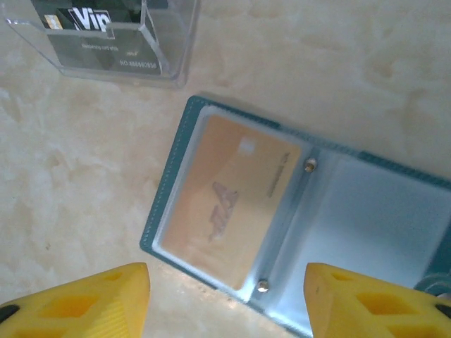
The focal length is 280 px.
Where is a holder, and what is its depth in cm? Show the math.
Location: (303, 211)
Edges: (274, 320), (337, 144)
Size in the image = sqrt((337 - 274)^2 + (320 - 144)^2) = 187 px
True size: about 10.0 cm
Depth = focal length * true size / size in the image = 280 * 10.0 / 187 = 15.0 cm
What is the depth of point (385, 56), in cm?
14.0
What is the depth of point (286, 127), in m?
0.154
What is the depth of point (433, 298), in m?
0.066
